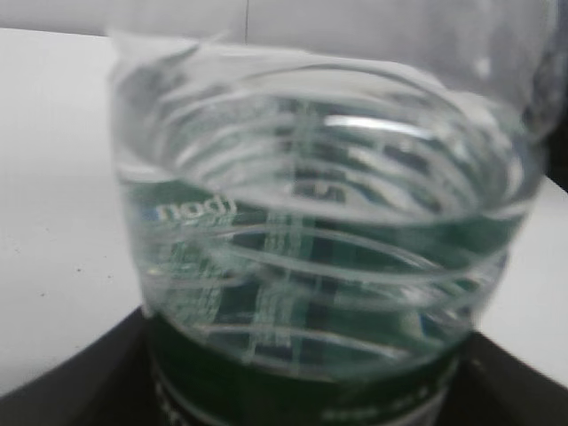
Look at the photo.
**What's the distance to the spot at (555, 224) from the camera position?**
~241mm

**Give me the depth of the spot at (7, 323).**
~123mm

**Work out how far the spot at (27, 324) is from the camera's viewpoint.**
~125mm

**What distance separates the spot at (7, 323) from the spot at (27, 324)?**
~5mm

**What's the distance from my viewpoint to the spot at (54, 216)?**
~164mm

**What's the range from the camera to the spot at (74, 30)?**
~354mm

